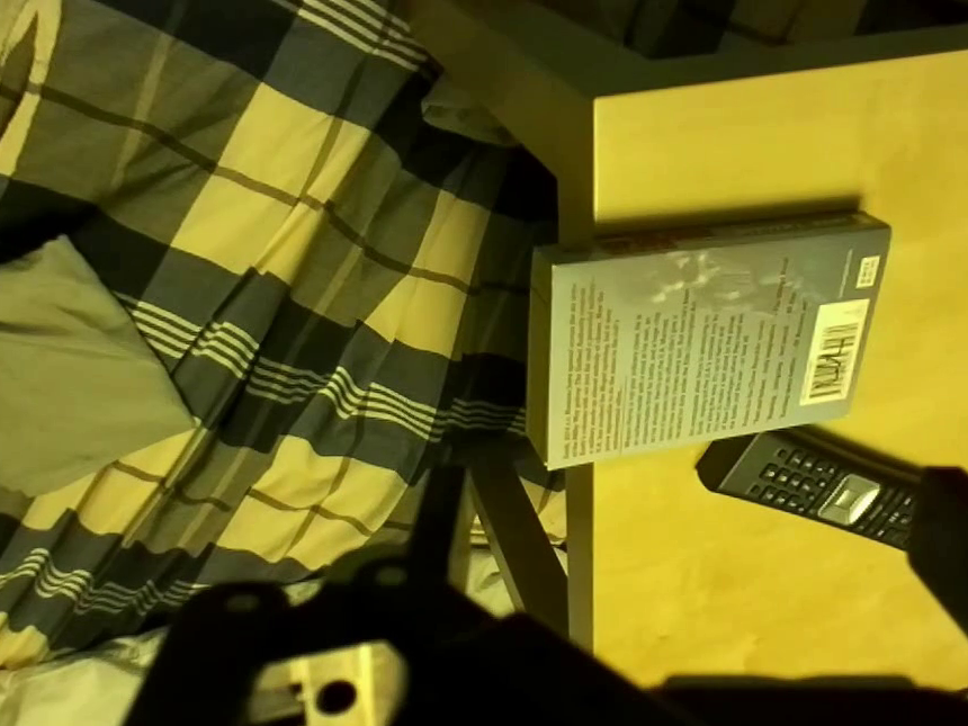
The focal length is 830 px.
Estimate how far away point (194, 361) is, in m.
0.76
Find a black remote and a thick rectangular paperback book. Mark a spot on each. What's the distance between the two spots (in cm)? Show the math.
Black remote: at (797, 471), depth ≈ 46.5 cm
Thick rectangular paperback book: at (701, 322), depth ≈ 38.2 cm
Difference in the image plane ≈ 10.3 cm
Depth difference = 46.5 - 38.2 = 8.3 cm
Total distance = sqrt(difference in the image plane^2 + depth difference^2) = sqrt(10.3^2 + 8.3^2) = 13.2 cm
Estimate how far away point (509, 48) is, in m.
0.44
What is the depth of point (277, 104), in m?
0.66
